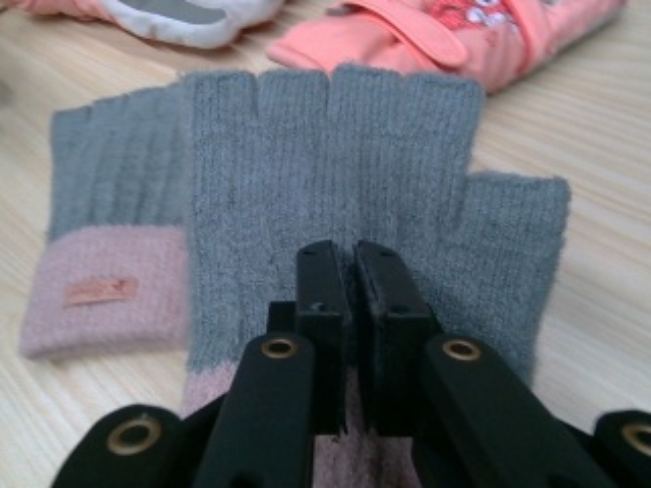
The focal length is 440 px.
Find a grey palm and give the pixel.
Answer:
(180, 13)

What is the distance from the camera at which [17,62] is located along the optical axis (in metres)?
0.294

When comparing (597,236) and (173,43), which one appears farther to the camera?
(173,43)

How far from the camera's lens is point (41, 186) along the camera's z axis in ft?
0.776

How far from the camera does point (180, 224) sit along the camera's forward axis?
0.200 meters

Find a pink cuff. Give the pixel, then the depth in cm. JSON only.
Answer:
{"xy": [112, 257], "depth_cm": 18.8}

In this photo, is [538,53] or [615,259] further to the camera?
[538,53]

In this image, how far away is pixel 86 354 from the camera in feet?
0.606

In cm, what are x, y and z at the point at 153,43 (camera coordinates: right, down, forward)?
(-11.3, -13.2, 28.4)

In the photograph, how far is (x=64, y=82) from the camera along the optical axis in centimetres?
27.7

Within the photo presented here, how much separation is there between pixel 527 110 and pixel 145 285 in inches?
7.87

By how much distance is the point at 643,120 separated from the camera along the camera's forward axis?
8.46 inches

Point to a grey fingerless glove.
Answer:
(359,173)

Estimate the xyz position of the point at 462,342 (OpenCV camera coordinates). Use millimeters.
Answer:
(21, 15, 70)

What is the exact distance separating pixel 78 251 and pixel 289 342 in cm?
16.0

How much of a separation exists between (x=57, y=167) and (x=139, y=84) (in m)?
0.075

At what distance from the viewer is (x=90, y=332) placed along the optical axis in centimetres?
17.2

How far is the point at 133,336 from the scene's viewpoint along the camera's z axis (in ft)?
0.575

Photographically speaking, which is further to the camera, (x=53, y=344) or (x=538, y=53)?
(x=538, y=53)

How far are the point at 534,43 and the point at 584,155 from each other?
5.9 centimetres

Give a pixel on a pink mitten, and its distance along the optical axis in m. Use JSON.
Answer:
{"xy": [438, 31], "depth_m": 0.198}
